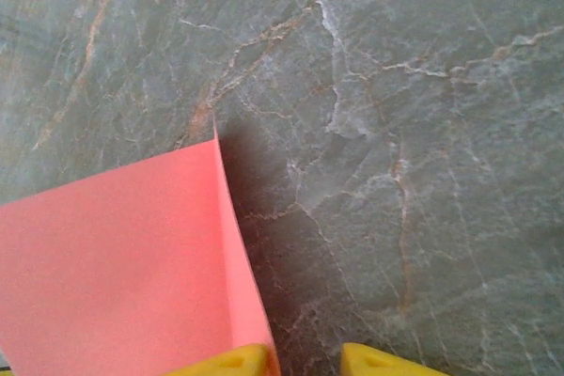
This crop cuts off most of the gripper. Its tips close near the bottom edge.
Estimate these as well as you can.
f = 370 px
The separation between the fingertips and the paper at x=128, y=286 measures 7.2 cm.
